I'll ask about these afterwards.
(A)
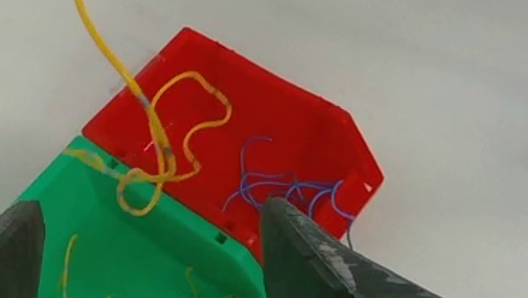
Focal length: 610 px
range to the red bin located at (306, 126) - 45 centimeters
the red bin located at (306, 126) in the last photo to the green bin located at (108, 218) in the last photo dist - 16 centimeters
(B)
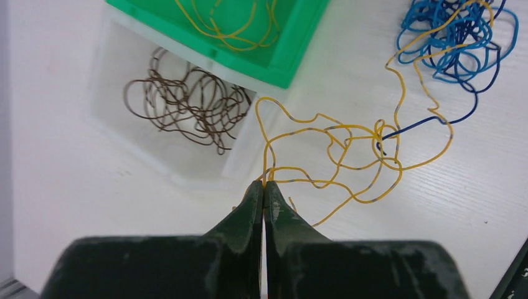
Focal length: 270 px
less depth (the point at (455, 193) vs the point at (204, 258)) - the point at (204, 258)
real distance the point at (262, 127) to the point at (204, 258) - 24 centimeters
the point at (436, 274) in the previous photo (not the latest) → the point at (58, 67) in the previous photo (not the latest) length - 35 centimeters
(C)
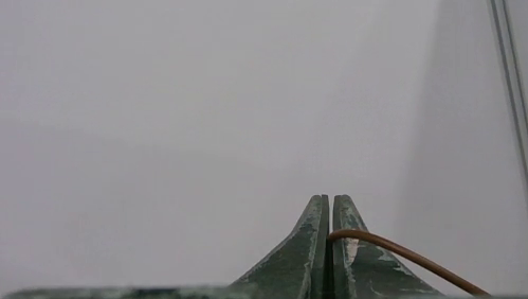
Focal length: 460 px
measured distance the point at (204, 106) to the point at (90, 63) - 15 centimeters
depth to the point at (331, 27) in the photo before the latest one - 26 centimeters
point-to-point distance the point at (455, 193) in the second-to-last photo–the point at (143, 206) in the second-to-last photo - 38 centimeters
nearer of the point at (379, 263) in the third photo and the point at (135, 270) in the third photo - the point at (379, 263) in the third photo
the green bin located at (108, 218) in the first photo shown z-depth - 46 centimeters
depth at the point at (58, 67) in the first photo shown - 53 centimeters
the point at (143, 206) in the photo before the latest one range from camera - 39 centimeters
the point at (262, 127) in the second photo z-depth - 27 centimeters
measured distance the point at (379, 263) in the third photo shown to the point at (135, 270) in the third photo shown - 57 centimeters
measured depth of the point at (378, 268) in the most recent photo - 8 centimeters
